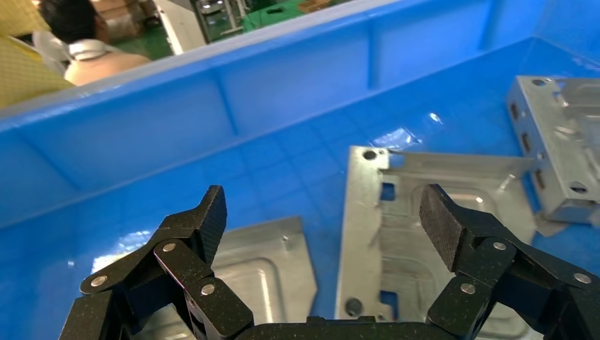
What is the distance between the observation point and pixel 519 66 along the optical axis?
1.021 ft

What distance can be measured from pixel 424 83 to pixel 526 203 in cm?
15.6

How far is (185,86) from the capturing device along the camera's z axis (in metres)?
0.227

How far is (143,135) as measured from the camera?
0.240 m

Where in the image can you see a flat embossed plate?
(422,236)

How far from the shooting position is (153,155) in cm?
25.4

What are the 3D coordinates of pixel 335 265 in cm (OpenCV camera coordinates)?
(2.2, 5.8, 19.5)

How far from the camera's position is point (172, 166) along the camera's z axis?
268 millimetres

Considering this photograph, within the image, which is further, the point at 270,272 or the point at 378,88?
the point at 378,88

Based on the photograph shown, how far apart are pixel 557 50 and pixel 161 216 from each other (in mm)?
420

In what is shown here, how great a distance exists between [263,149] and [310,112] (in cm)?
5.8

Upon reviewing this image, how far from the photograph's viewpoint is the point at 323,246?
20.5 centimetres

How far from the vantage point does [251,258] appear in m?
0.199

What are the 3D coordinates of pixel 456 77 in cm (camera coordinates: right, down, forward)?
(15.8, -9.8, 31.1)

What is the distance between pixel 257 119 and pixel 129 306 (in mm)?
196

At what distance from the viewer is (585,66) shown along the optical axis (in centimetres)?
30.2

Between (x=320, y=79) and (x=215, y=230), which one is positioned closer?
(x=215, y=230)

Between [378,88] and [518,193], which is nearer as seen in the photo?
[518,193]
